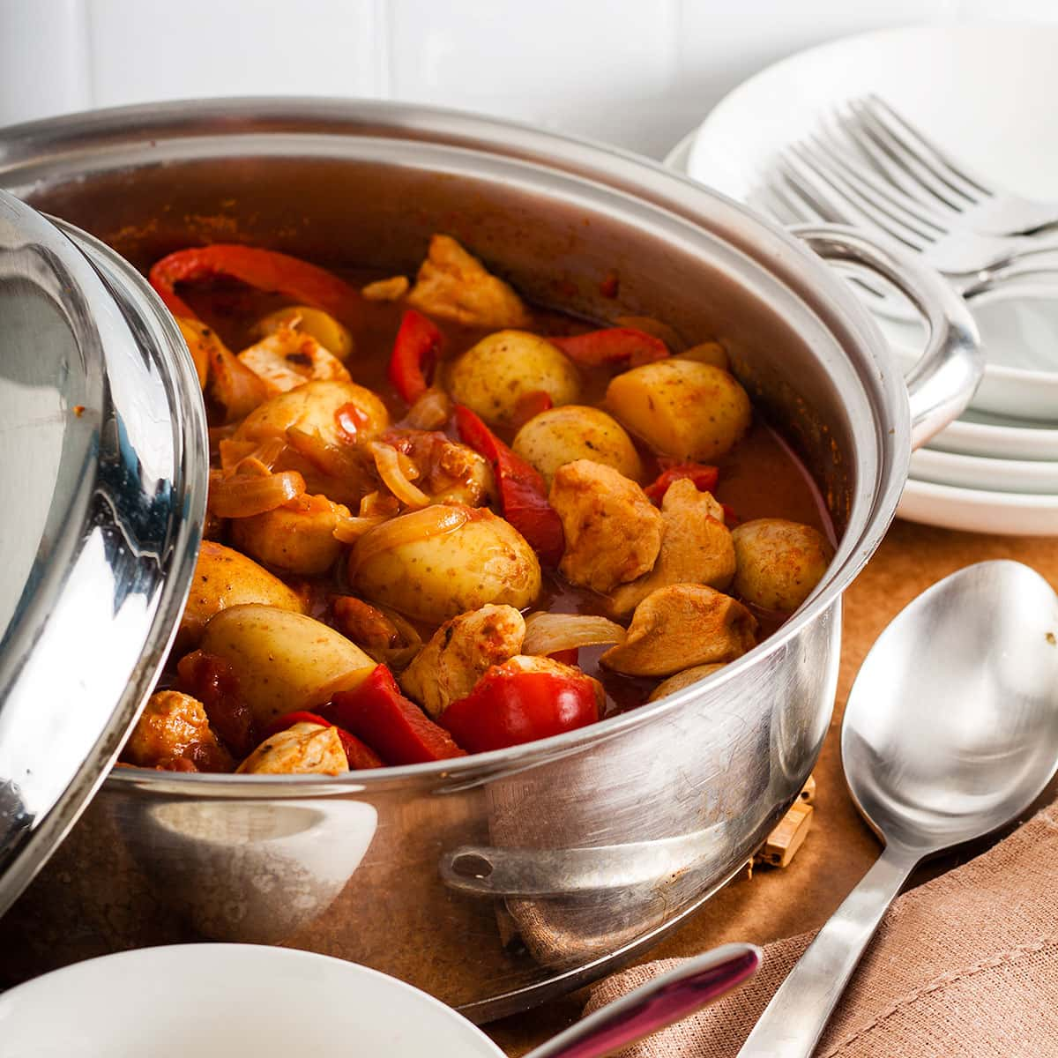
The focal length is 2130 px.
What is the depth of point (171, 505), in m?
0.470
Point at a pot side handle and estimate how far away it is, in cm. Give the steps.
Location: (938, 313)
Opposite edges: (837, 224), (966, 404)
Span in pixels = √((966 − 837)² + (404 − 224)²) = 221 px
Real span ≈ 6.0 cm
Distance from the camera = focal length × real span / span in pixels = 2130 × 6.0 / 221 = 57.8 cm
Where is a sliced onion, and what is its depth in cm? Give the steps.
Location: (408, 530)
Opposite edges: (353, 552), (466, 509)
Span in pixels = √((466 − 353)² + (552 − 509)²) = 121 px
Real span ≈ 3.4 cm
Distance from the camera = focal length × real span / span in pixels = 2130 × 3.4 / 121 = 59.9 cm
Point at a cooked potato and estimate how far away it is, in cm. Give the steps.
Location: (444, 562)
Opposite edges: (349, 562), (538, 562)
Span in pixels = 538 − 349 = 189 px
Real span ≈ 5.2 cm
Distance from the camera = focal length × real span / span in pixels = 2130 × 5.2 / 189 = 58.6 cm
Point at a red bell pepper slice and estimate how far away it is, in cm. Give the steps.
Location: (253, 274)
Opposite edges: (155, 265), (359, 293)
Span in pixels = √((359 − 155)² + (293 − 265)²) = 206 px
Real span ≈ 7.0 cm
Distance from the camera = focal length × real span / span in pixels = 2130 × 7.0 / 206 = 72.4 cm
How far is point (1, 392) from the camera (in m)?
0.473
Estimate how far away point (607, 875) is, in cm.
49.3
